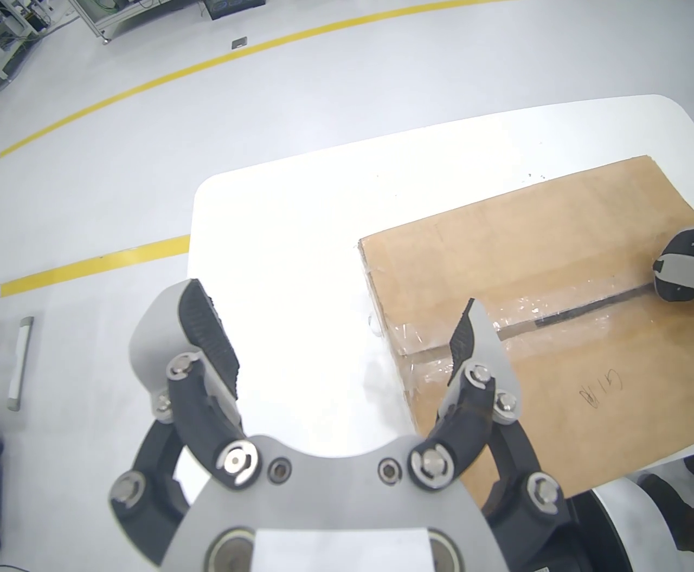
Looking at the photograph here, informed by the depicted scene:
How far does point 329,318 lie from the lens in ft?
1.322

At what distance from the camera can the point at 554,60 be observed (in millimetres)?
1292

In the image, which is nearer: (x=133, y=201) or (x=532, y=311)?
(x=532, y=311)

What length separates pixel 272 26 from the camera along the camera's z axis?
1749mm

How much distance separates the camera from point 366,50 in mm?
1515

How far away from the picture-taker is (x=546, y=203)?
0.769ft

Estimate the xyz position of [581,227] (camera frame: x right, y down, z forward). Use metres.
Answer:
(0.221, -0.056, 0.222)

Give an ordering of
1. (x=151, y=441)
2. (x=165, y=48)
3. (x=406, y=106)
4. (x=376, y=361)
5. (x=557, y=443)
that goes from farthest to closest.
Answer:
(x=165, y=48)
(x=406, y=106)
(x=376, y=361)
(x=557, y=443)
(x=151, y=441)

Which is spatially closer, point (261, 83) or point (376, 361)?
point (376, 361)

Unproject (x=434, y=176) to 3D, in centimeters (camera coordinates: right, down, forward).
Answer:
(16.9, -19.8, 44.8)

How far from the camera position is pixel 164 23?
6.714 feet

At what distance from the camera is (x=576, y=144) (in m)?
0.421

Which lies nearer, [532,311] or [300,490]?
[300,490]

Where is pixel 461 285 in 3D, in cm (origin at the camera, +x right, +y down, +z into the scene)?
(10.7, -0.3, 22.3)

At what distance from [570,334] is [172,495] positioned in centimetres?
26.4

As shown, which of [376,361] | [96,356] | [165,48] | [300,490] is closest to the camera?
[300,490]

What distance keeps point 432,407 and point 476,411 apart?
0.142 meters

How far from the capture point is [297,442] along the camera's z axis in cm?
35.6

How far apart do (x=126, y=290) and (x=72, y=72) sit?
8.548ft

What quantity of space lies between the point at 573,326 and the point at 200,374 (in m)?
0.259

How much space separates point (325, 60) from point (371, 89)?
42.6 centimetres

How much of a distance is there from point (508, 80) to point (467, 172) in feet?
4.632

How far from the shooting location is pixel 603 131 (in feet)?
1.380
